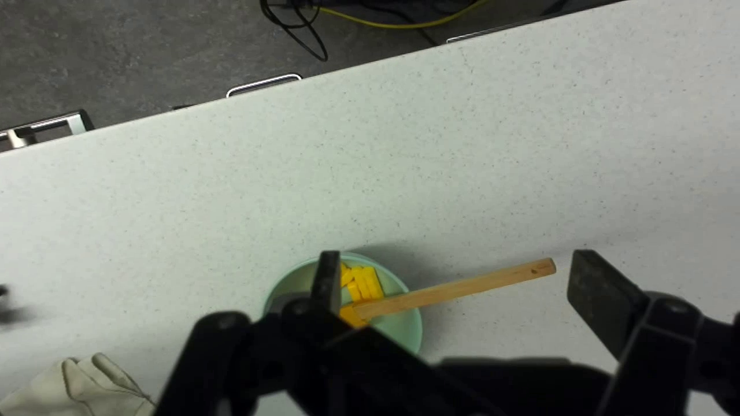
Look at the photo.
<question>Determine the additional camera distance of the spot at (129, 110) over the spot at (426, 385). (Unit: millimeters)</question>
<answer>around 1308 millimeters</answer>
<question>Tell me the distance between the camera and the spot at (65, 185). (Unit: millimeters)</question>
<answer>around 490 millimeters</answer>
<question>Find the distance between the spot at (354, 312) and the camera. (Unit: millimeters)</question>
<answer>around 475 millimeters</answer>
<question>distance from camera to the spot at (156, 166), in millimeters?</question>
<answer>around 481 millimeters</answer>
<question>From the viewpoint of this shot, is the spot at (12, 240) under 900 millimeters away?</question>
<answer>yes</answer>
<question>How much distance separates the camera from the spot at (456, 154), in millimeters?</question>
<answer>around 466 millimeters</answer>
